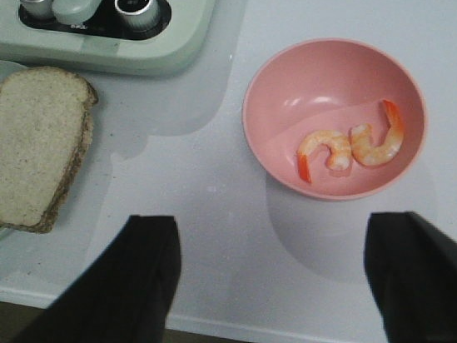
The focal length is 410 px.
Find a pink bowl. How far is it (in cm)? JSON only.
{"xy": [322, 84], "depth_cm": 36.1}
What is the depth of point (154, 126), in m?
0.375
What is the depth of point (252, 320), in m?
0.302
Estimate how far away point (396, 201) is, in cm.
33.4
